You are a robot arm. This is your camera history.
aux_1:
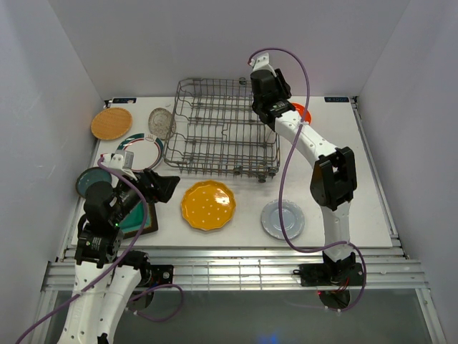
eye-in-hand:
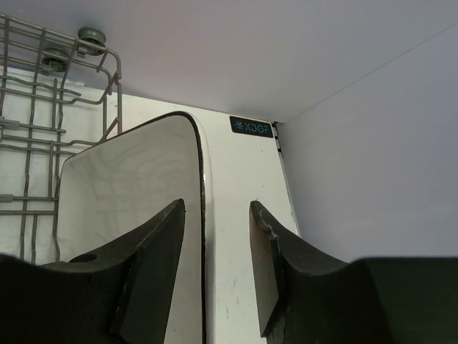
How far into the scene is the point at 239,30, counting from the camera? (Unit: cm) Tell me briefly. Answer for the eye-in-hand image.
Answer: Around 35.9 centimeters.
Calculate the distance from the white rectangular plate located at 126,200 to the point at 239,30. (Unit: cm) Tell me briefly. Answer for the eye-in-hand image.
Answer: Somewhere around 26.5 centimeters.
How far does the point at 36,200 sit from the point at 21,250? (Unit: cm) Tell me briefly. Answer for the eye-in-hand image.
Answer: I get 5.3 centimeters.
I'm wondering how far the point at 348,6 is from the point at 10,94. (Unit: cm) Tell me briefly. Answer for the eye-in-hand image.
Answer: Close to 41.1 centimeters.
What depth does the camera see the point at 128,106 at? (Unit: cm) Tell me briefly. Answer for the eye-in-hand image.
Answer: Roughly 41.9 centimeters from the viewpoint.
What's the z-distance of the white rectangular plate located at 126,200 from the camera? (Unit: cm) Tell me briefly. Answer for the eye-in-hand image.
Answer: I'd estimate 20.2 centimeters.
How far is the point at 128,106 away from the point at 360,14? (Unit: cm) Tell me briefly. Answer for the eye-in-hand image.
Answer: About 33.4 centimeters apart.
